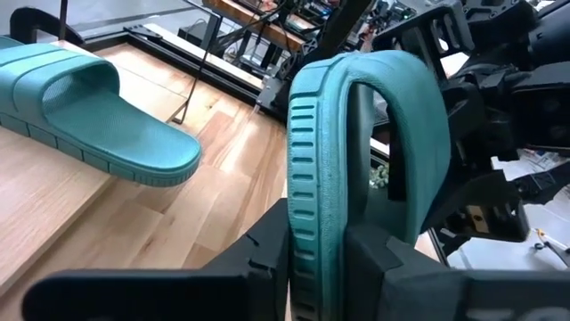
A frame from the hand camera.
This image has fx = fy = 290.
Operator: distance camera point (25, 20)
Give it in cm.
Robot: It's about 47.1 centimetres away.
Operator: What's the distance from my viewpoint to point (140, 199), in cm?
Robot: I'd estimate 34.0 centimetres.
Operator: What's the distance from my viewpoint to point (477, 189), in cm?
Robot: Roughly 17.7 centimetres from the viewpoint.
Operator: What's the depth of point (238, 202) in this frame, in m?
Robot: Maybe 0.412 metres.
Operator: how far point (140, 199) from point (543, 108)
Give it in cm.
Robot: approx 37.2 centimetres
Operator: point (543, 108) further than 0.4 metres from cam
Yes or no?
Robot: no
